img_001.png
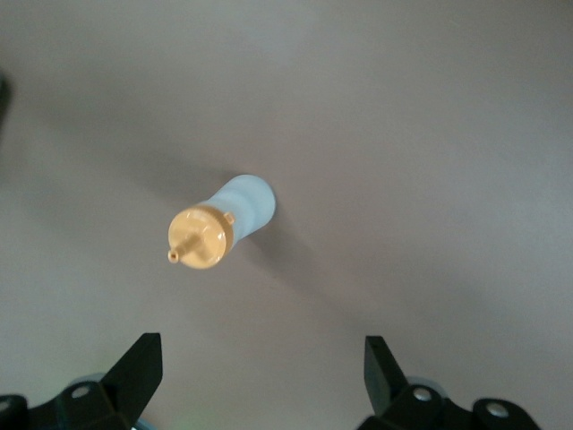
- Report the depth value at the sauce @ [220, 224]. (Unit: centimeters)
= 29.0
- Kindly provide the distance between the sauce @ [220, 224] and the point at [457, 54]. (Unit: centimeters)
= 29.8
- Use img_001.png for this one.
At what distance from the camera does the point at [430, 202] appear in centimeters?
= 39.8
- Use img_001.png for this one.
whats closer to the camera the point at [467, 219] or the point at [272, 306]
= point at [467, 219]
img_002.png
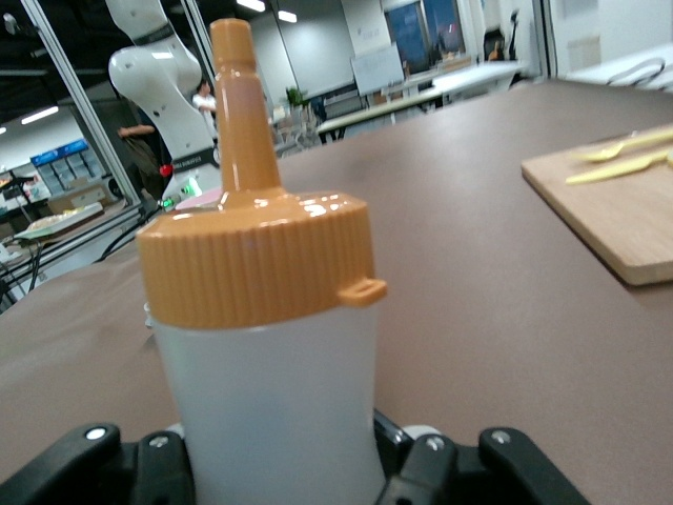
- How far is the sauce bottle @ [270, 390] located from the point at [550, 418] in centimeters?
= 17.8
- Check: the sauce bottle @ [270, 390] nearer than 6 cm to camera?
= no
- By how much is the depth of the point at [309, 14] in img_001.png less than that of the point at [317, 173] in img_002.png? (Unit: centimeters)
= 69.7
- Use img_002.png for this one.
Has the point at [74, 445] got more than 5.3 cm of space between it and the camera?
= yes
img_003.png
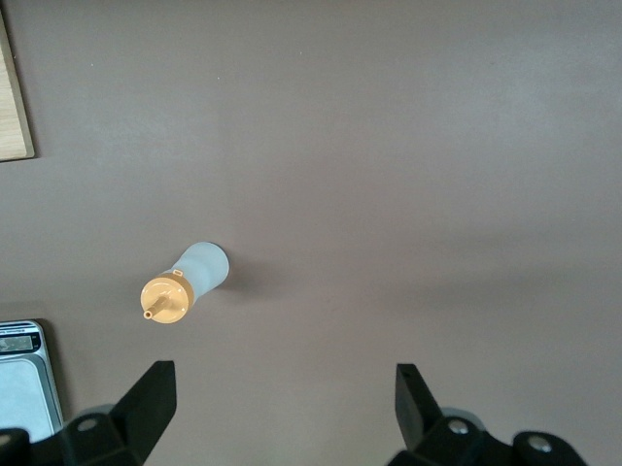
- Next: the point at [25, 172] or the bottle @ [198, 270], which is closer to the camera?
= bottle @ [198, 270]
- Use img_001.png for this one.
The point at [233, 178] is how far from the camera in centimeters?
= 43.2
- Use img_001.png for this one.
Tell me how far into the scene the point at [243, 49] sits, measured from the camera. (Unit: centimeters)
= 39.4
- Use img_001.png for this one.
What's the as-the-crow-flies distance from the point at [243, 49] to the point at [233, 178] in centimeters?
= 15.0
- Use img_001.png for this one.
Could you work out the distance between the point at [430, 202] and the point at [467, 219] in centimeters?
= 4.7
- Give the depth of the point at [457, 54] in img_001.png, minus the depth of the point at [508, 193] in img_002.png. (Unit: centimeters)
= -15.8
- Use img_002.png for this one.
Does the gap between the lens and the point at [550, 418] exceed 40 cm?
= no
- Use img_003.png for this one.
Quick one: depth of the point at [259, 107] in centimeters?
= 52.1
